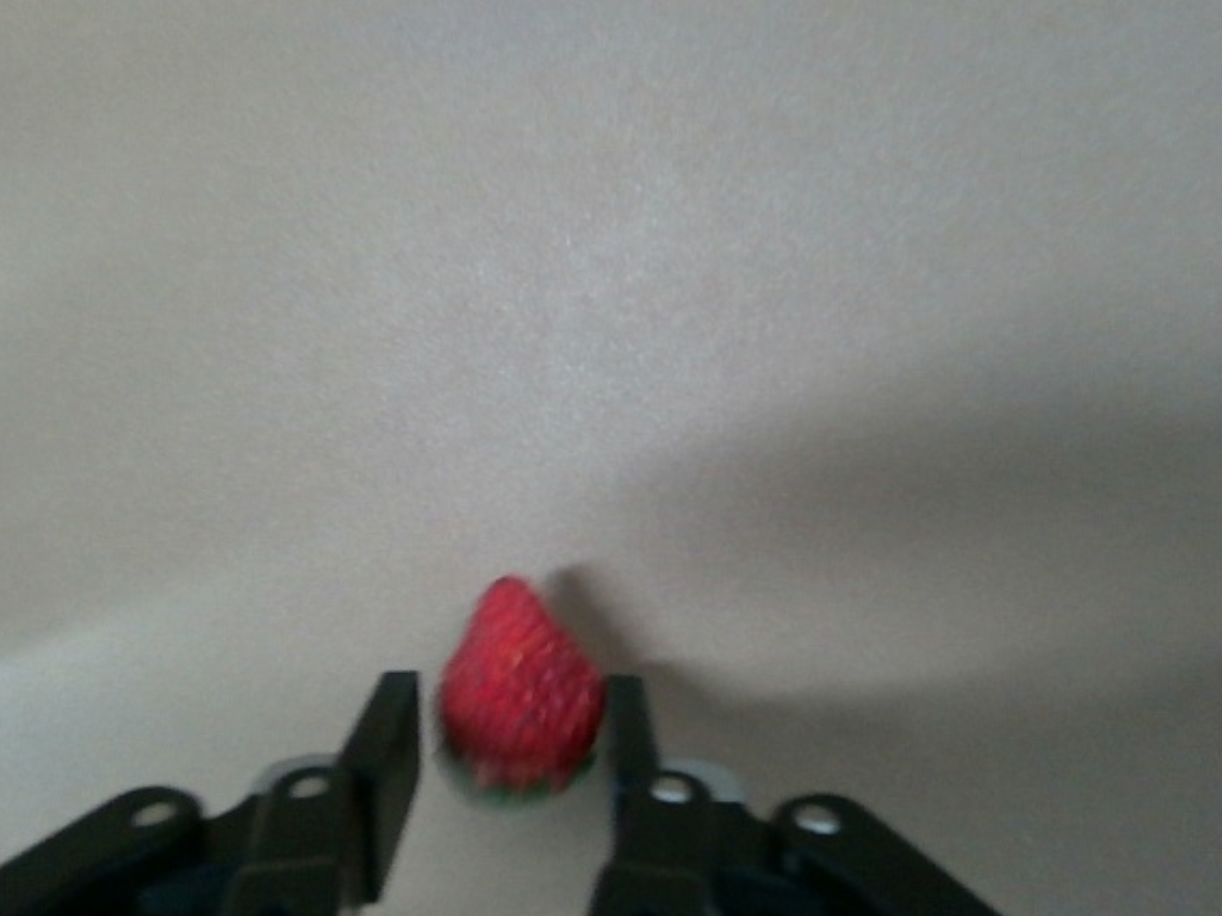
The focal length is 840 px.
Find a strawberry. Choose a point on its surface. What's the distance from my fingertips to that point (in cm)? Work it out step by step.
Where the fingertips would meet: at (515, 723), depth: about 16.4 cm
Strawberry: at (518, 684), depth: about 14.3 cm
Ahead = object depth - fingertip depth = 14.3 - 16.4 = -2.1 cm
Right of the fingertips: about 0.2 cm
Down from the fingertips: about -1.4 cm
Straight-line distance = sqrt(ahead^2 + right^2 + down^2) = sqrt((-2.1)^2 + 0.2^2 + (-1.4)^2) = 2.5 cm
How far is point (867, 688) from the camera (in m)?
0.157
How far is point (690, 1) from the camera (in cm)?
16.0
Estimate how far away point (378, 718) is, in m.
0.139
